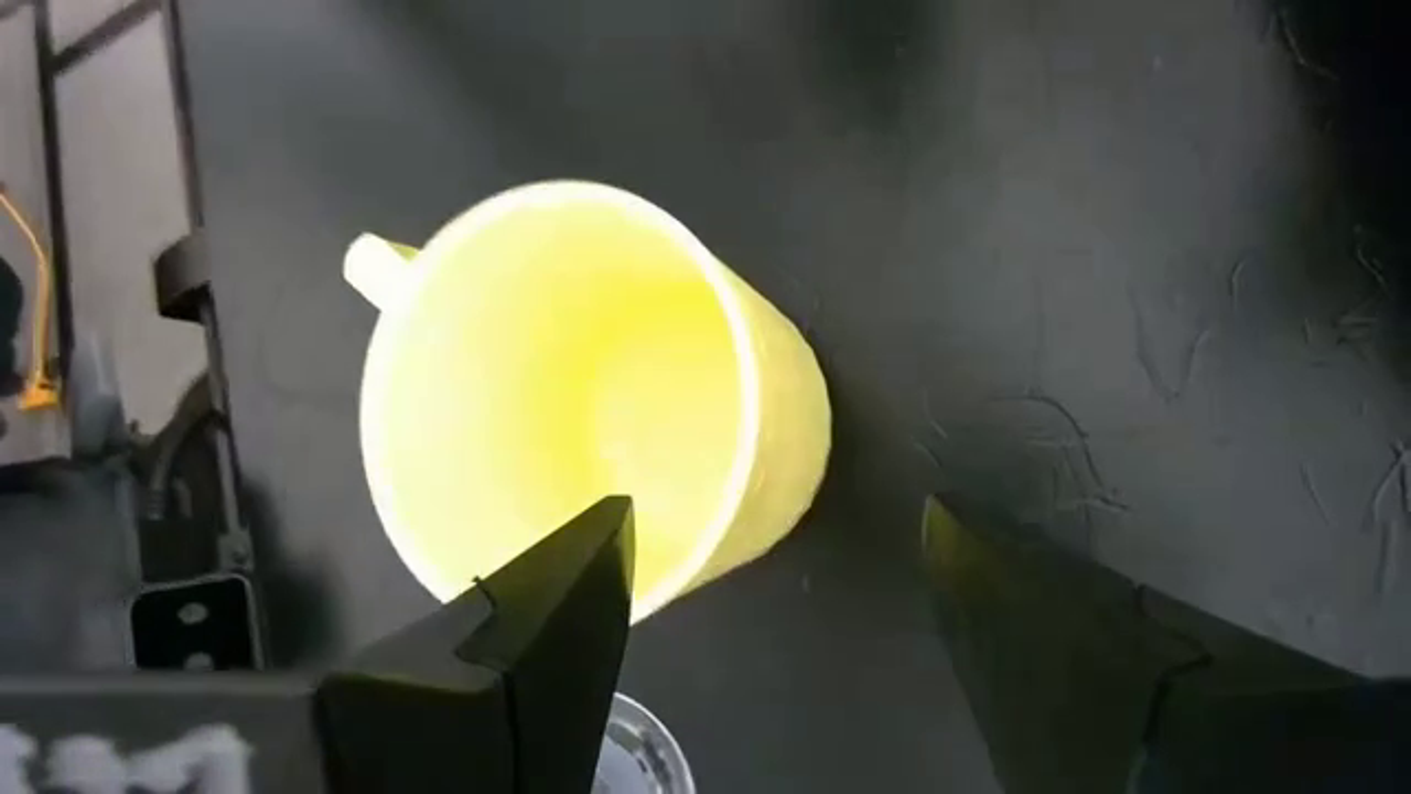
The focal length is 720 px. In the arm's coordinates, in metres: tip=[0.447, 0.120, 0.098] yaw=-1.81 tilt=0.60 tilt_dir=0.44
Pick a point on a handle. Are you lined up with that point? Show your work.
Handle: at (380, 256)
Going straight down, the gripper lands at: (880, 500)
Gap right in the picture ≈ -0.086 m
Gap up in the picture ≈ 0.053 m
Picture right, in the arm's axes = (cos(yaw), sin(yaw)) = (cos(-1.81), sin(-1.81)) = (-0.237, -0.972)
Picture up, in the arm's axes = (-sin(yaw), cos(yaw)) = (0.972, -0.237)
Move = gap right × picture right + gap up × picture up = -0.086 × (-0.237, -0.972) + 0.053 × (0.972, -0.237) = (0.072, 0.071) m
Target = tip + move = (0.447, 0.120) + (0.072, 0.071) = (0.519, 0.191) m
Distance to move = √(0.072² + 0.071²) = 0.101 m
Lined up (within 0.02 m)? 0.101 ≥ 0.02, so no
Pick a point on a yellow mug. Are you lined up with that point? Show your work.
Yellow mug: at (585, 373)
Going straight down, the gripper lands at: (880, 500)
Gap right in the picture ≈ -0.072 m
Gap up in the picture ≈ 0.035 m
Picture right, in the arm's axes = (cos(yaw), sin(yaw)) = (cos(-1.81), sin(-1.81)) = (-0.237, -0.972)
Picture up, in the arm's axes = (-sin(yaw), cos(yaw)) = (0.972, -0.237)
Move = gap right × picture right + gap up × picture up = -0.072 × (-0.237, -0.972) + 0.035 × (0.972, -0.237) = (0.051, 0.062) m
Target = tip + move = (0.447, 0.120) + (0.051, 0.062) = (0.498, 0.182) m
Distance to move = √(0.051² + 0.062²) = 0.080 m
Lined up (within 0.02 m)? 0.080 ≥ 0.02, so no
